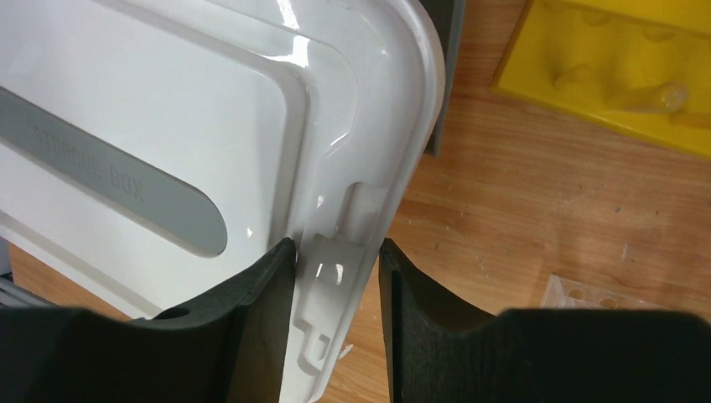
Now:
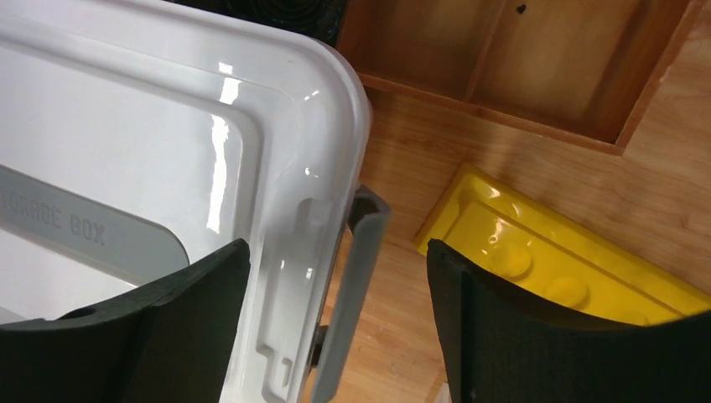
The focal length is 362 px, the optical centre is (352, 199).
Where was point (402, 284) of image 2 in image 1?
[483, 147]
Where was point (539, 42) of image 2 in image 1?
out of view
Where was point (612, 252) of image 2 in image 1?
out of view
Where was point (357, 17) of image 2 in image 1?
out of view
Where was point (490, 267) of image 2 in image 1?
[598, 81]
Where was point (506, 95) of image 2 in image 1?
out of view
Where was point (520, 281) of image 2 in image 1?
[645, 89]
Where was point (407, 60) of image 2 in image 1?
out of view
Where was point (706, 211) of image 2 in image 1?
out of view
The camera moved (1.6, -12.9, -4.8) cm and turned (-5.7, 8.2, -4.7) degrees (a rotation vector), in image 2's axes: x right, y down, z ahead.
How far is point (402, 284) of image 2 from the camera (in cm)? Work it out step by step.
Match in image 1: (483, 147)
Lens distortion: small
With the camera's turn undone = (483, 147) rotated by (5.7, -8.2, 4.7) degrees = (434, 121)
Shift in y = 121 - 284 = -163 px
Pixels from centre = 121 - 199 = -78 px
Depth = (focal length × move down - pixels from centre × move ahead) / shift = (362 × (-12.9) - (-78) × (-4.8)) / (-163) = (-4669.8 - 374.4) / (-163) = -5044.2 / (-163) = 30.9 cm
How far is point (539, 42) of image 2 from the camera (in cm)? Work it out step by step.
Match in image 1: out of view, so can't triangulate
Depth by eye ≈ 22.8 cm
